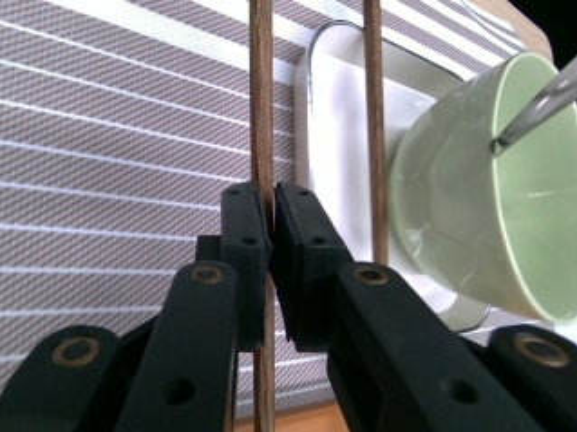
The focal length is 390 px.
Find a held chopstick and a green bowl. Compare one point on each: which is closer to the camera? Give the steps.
Held chopstick: pixel (261, 109), depth: about 11.3 cm
Green bowl: pixel (487, 199), depth: about 14.3 cm
Compare the depths: 11.3 < 14.3
Closer: held chopstick
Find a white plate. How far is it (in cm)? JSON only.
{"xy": [339, 134], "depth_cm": 19.6}
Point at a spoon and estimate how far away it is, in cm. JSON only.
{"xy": [570, 76], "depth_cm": 8.8}
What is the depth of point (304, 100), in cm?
17.4
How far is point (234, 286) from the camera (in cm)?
6.9
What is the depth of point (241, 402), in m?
0.15
